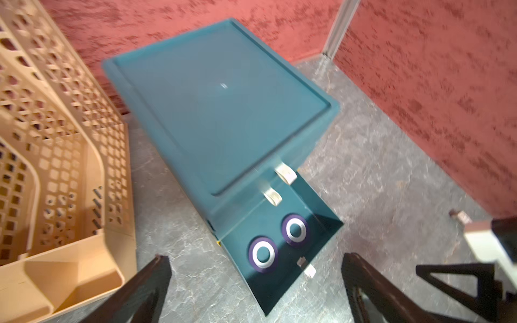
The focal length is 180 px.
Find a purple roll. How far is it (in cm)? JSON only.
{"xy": [262, 267], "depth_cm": 32.1}
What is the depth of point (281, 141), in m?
0.18
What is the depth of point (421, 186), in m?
0.44
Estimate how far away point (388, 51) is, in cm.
53.8
